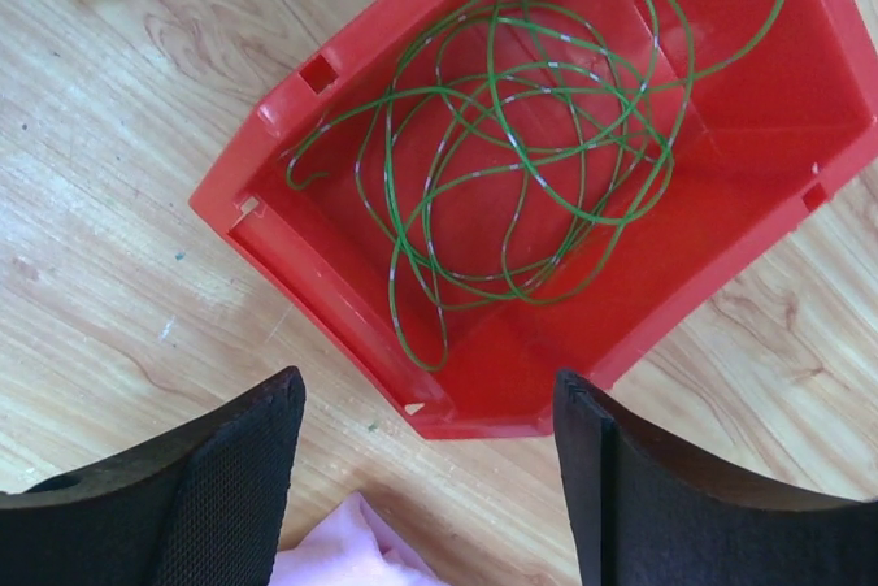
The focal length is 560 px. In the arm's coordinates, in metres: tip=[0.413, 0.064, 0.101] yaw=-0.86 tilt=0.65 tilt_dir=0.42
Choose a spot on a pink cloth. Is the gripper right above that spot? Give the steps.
Pink cloth: pixel (352, 577)
Where the gripper would land: (408, 333)
Offset right in the picture: about -0.023 m
Offset up in the picture: about -0.099 m
Picture right, in the arm's axes = (cos(yaw), sin(yaw)) = (cos(-0.86), sin(-0.86)) = (0.652, -0.758)
Picture up, in the arm's axes = (-sin(yaw), cos(yaw)) = (0.758, 0.652)
Move = offset right * picture right + offset up * picture up = -0.023 * (0.652, -0.758) + (-0.099) * (0.758, 0.652) = (-0.090, -0.047) m
Target = tip + move = (0.413, 0.064) + (-0.090, -0.047) = (0.323, 0.017) m
Length of the move = sqrt((-0.090)^2 + (-0.047)^2) = 0.102 m
Lined up (within 0.02 m)? 0.102 >= 0.02, so no
